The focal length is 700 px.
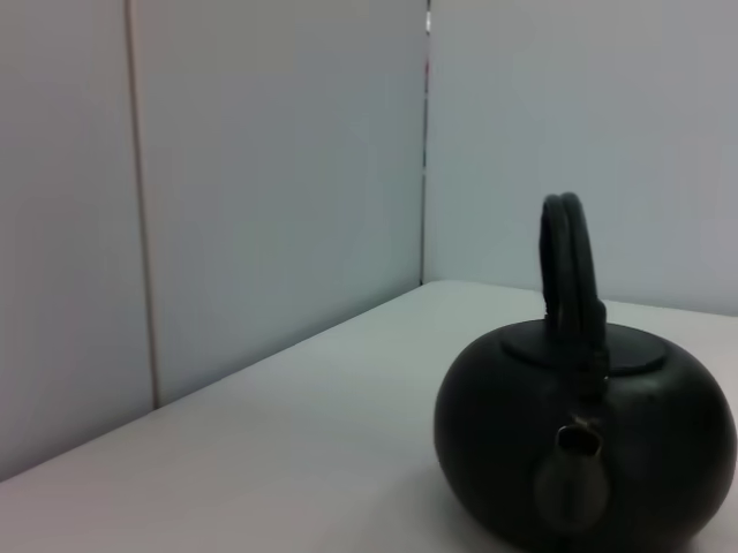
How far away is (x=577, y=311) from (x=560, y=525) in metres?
0.082

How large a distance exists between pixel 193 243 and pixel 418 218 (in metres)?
0.348

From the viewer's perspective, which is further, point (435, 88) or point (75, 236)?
point (435, 88)

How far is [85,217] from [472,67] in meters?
0.461

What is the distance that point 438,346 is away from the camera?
0.587 m

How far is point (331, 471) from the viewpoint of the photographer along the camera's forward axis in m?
0.387

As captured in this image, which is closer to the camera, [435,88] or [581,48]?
[581,48]

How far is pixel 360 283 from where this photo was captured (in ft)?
2.257

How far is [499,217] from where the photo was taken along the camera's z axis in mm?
754

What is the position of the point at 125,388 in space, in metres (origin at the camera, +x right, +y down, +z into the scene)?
(-0.150, 0.070, 0.450)

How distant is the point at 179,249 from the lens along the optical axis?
474 millimetres

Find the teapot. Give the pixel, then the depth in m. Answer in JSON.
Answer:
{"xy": [588, 451], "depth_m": 0.229}

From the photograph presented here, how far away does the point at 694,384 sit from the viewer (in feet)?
0.961

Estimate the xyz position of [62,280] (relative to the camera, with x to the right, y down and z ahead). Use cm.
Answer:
(-16.9, 0.1, 40.2)

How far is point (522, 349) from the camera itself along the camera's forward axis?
1.022 ft

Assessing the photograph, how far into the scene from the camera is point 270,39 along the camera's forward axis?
527 millimetres

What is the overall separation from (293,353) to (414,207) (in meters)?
0.264

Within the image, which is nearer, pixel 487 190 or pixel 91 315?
pixel 91 315
